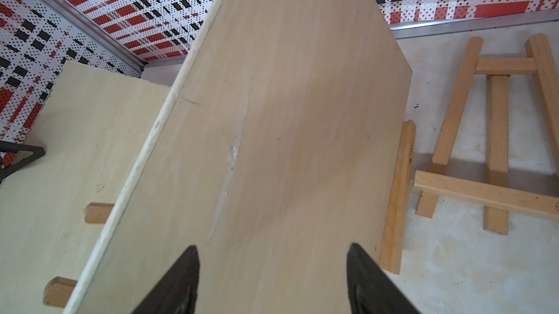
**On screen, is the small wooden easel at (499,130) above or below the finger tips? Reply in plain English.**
In the camera image, the small wooden easel at (499,130) is above the finger tips.

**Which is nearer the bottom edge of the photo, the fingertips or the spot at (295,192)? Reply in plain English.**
The fingertips are nearer the bottom of the photo than the spot at (295,192).

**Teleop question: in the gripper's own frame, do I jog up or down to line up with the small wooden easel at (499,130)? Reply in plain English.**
Go down.

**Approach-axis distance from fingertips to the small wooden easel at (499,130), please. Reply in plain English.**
22.5 cm along the approach axis.

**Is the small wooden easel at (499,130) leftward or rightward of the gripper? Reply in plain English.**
Should be right.

